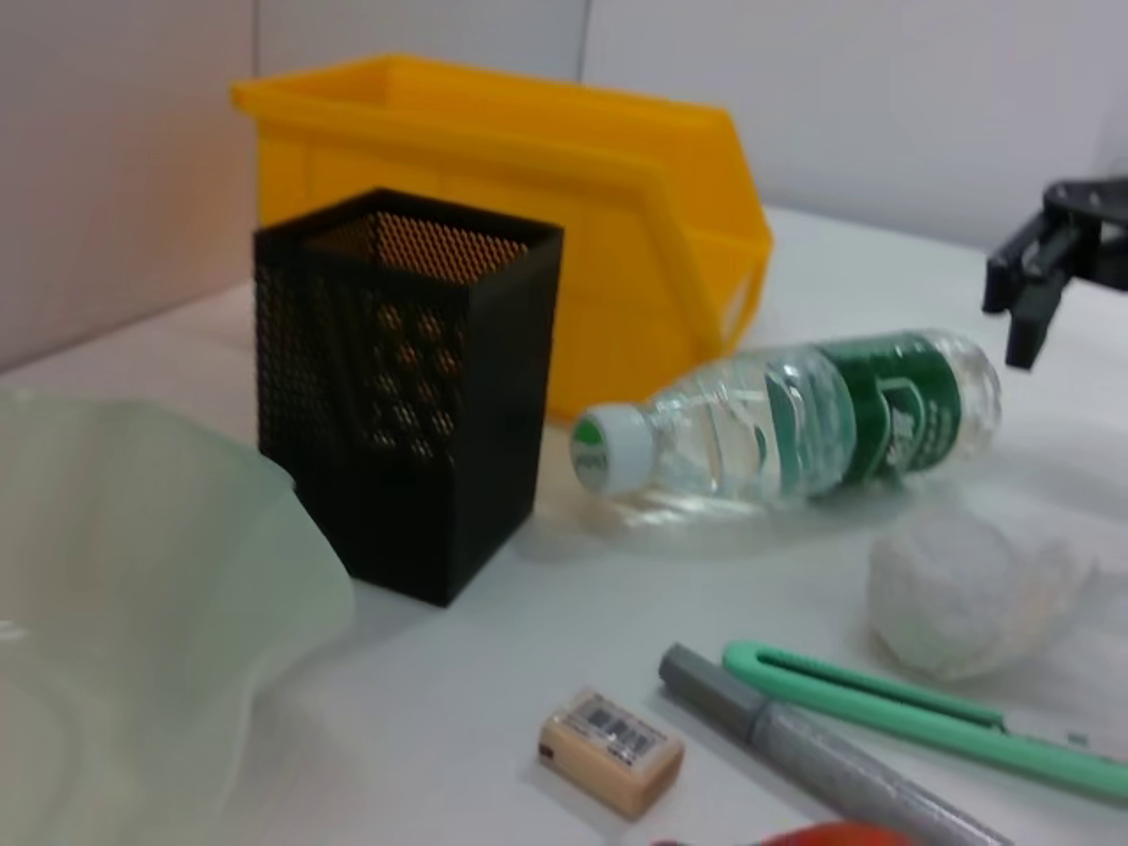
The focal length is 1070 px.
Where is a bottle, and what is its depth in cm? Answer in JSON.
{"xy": [785, 423], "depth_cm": 38.3}
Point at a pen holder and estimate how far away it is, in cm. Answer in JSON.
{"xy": [406, 307], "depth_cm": 30.1}
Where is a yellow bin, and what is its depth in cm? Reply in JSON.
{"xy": [644, 180], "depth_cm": 40.1}
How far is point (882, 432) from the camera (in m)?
0.40
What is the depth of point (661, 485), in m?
0.39
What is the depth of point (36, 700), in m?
0.28
